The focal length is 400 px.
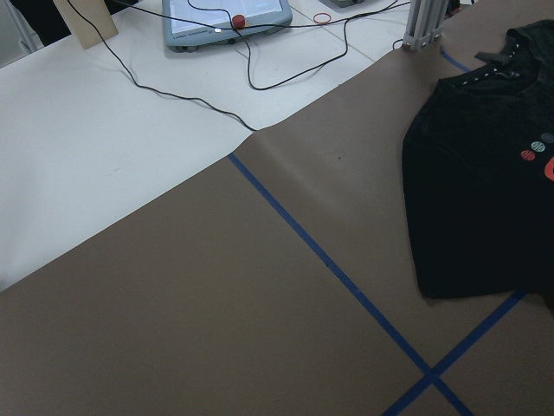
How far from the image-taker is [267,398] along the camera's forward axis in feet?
1.395

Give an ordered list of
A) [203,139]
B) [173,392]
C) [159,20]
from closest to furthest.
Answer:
[173,392] < [203,139] < [159,20]

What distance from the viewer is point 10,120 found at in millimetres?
859

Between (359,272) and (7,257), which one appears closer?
(359,272)

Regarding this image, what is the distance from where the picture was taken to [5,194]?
746 mm

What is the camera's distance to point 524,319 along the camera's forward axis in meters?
0.442

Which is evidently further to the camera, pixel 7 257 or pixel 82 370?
pixel 7 257

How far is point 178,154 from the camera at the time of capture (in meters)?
0.761

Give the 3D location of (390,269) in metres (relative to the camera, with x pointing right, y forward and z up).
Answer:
(0.138, 0.489, -0.072)

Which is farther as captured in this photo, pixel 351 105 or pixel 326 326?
pixel 351 105

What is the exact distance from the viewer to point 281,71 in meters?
0.864

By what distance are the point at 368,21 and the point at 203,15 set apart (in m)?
0.384

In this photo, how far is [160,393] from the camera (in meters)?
0.438

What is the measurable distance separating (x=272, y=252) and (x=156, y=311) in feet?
0.520

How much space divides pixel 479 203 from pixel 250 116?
1.498 ft

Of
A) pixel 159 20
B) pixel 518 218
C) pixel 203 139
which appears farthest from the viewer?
pixel 159 20

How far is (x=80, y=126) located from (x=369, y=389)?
73.9cm

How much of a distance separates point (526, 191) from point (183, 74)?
0.700 m

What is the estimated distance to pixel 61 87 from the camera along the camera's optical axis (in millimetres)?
903

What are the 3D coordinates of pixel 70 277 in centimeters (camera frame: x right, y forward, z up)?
(-27.0, 52.4, -8.8)

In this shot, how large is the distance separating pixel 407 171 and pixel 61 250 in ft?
1.850

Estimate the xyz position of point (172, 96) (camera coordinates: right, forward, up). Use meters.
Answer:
(-0.222, 0.853, 0.241)

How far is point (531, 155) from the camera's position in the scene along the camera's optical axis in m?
0.555
